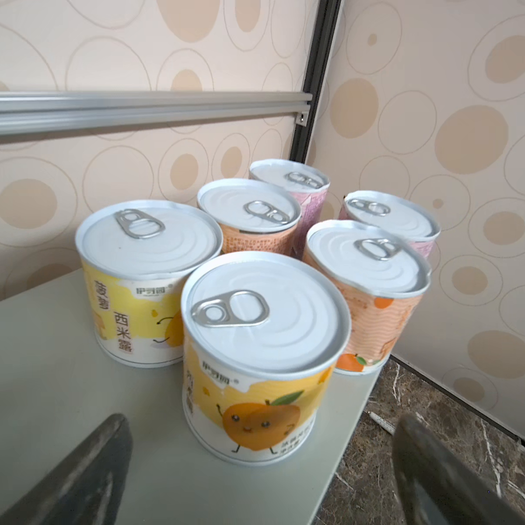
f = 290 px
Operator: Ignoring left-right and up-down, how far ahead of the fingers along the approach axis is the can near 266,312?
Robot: About 4.3 cm
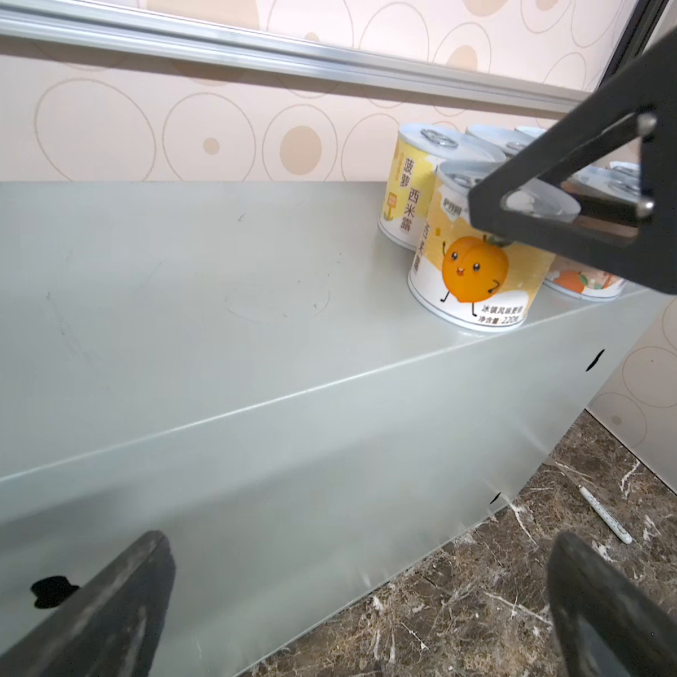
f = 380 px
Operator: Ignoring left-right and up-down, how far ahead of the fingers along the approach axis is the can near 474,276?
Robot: About 12.4 cm
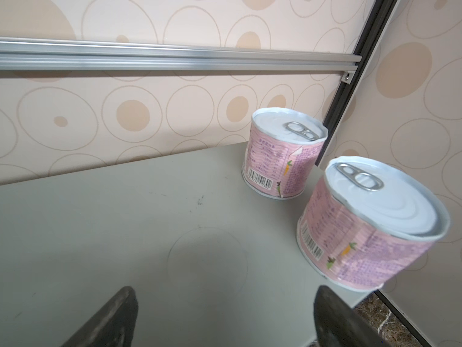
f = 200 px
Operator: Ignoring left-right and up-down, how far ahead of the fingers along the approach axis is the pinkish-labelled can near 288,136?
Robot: About 11.9 cm
